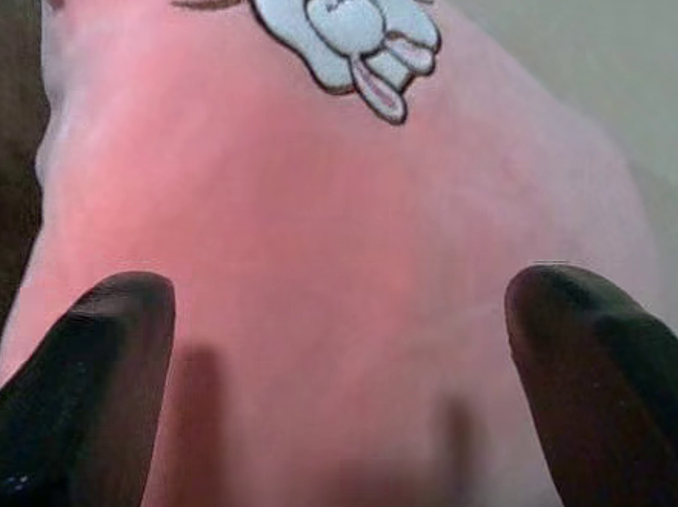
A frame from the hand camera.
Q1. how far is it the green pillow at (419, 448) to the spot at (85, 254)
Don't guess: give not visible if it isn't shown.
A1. not visible

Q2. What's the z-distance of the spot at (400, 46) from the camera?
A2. About 0.187 m.

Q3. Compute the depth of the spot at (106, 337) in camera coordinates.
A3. About 0.077 m.

